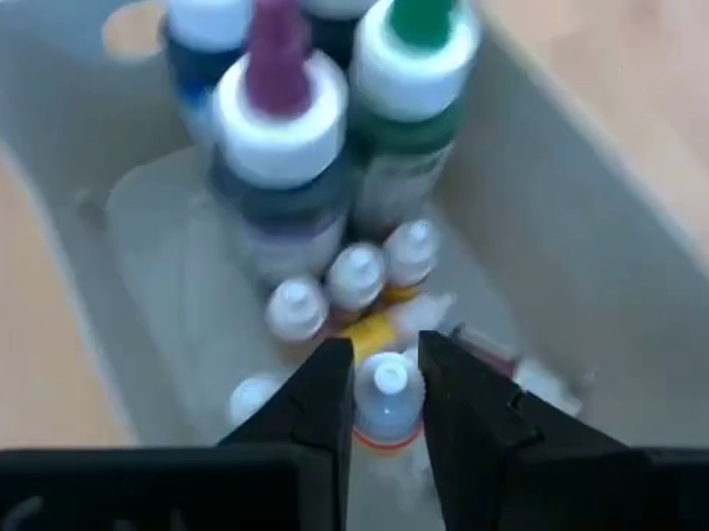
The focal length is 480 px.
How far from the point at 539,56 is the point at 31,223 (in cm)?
25.8

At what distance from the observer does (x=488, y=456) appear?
0.065 metres

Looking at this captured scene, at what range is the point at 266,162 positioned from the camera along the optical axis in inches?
4.19

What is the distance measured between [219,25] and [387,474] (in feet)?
0.483

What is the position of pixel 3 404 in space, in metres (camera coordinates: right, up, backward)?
(-0.124, -0.049, -0.163)

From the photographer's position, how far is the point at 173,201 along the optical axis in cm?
19.7

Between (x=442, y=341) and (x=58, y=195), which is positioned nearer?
(x=442, y=341)

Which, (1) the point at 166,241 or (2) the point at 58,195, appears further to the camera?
(1) the point at 166,241

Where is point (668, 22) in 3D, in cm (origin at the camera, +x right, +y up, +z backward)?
(17.9, 13.9, -27.8)

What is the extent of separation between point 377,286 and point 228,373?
0.217 feet

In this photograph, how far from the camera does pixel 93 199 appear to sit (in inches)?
7.37

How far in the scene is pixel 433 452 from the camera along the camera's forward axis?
8.8 centimetres

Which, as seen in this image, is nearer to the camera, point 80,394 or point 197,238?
point 80,394

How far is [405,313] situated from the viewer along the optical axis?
0.554 ft

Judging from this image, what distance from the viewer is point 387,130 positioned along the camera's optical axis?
12.5cm

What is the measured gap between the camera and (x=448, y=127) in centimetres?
12.8

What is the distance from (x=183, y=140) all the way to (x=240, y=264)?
6.2 centimetres
